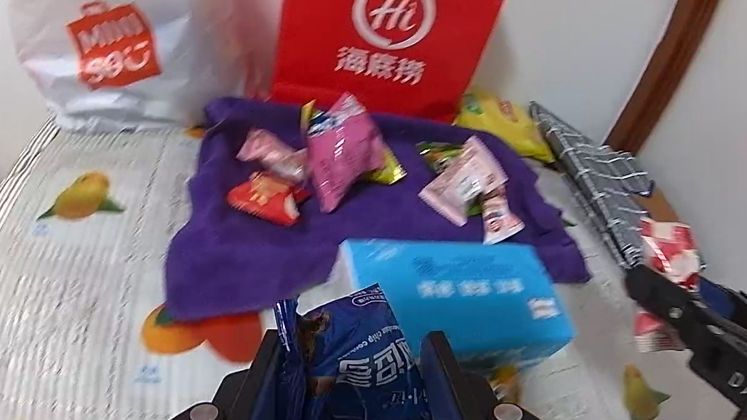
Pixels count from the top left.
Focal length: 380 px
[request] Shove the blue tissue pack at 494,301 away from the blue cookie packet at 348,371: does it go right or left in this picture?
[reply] right
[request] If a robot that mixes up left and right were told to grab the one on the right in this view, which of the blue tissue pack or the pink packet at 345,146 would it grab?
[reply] the pink packet
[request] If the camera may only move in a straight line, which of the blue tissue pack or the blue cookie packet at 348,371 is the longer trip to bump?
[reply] the blue tissue pack
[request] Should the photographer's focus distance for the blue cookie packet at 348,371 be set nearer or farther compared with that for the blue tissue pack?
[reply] nearer
